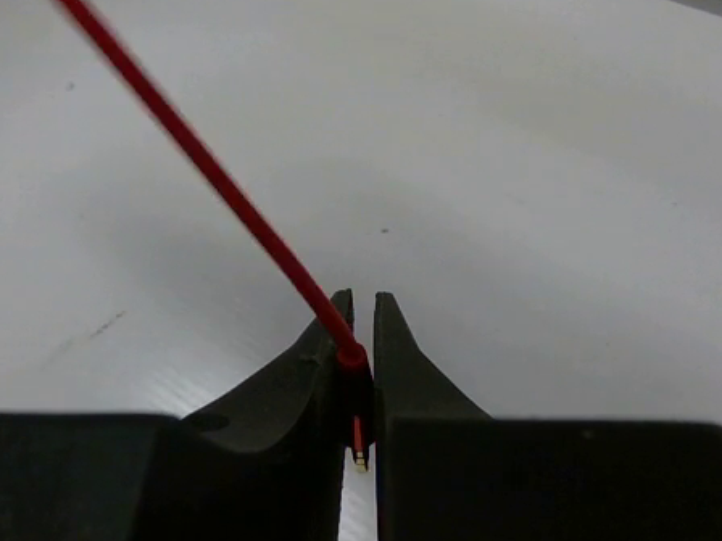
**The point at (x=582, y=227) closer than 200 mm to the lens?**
no

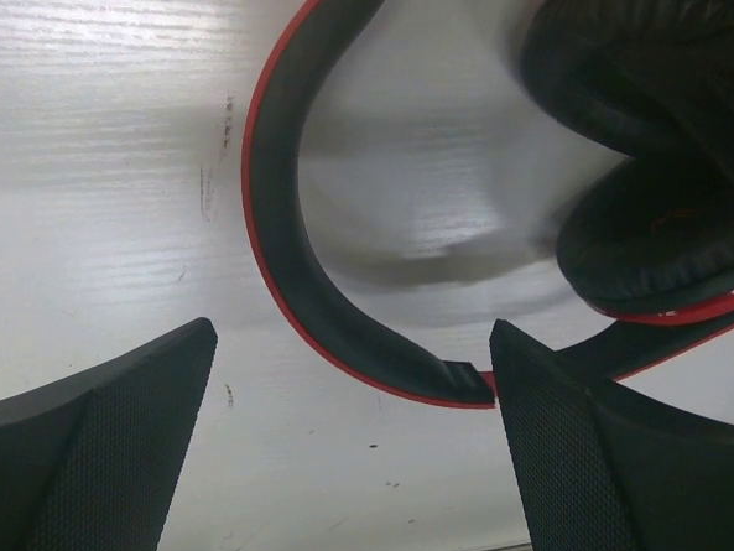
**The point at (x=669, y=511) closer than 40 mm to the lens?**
no

